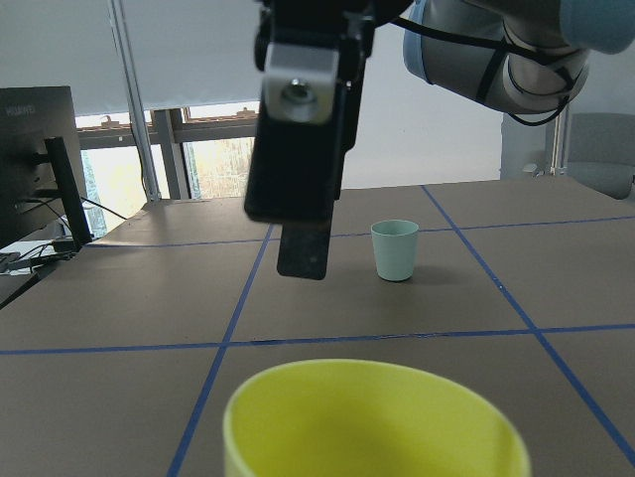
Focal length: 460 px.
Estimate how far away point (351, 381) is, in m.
0.161
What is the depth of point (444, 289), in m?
0.713
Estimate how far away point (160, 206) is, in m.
1.307
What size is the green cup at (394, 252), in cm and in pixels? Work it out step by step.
Physical span ≈ 10.5 cm
Endpoints: (394, 220), (394, 280)
Span in the image = 280 − 220 = 60 px
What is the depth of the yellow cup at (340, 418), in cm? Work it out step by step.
Physical span ≈ 8.6 cm
Endpoints: (224, 418), (504, 418)
Span in the image = 504 − 224 = 280 px
Depth = focal length × physical span ÷ span in the image = 460 × 8.6 ÷ 280 = 14.1 cm
